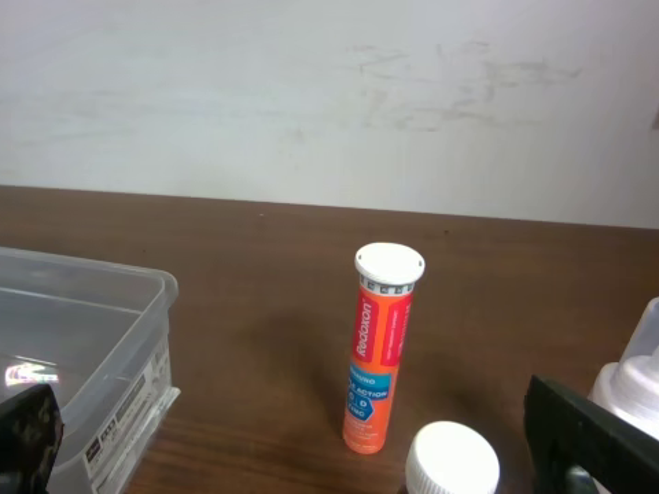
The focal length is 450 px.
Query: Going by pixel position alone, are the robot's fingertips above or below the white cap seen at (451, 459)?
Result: above
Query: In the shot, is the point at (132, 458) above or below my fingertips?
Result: below
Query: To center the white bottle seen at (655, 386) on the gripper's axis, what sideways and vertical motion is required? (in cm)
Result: 15.6 centimeters to the right, 5.7 centimeters down
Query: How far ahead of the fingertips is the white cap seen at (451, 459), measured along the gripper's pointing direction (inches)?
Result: 1.4 inches
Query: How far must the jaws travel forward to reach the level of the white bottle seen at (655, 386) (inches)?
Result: 2.8 inches
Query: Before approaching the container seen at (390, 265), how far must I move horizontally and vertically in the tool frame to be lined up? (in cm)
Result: 5.6 centimeters to the right, 2.9 centimeters down
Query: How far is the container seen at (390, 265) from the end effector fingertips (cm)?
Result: 14.0 centimeters
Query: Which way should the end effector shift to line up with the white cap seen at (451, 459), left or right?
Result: right
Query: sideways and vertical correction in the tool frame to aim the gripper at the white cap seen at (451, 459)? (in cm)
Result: 6.0 centimeters to the right, 5.8 centimeters down
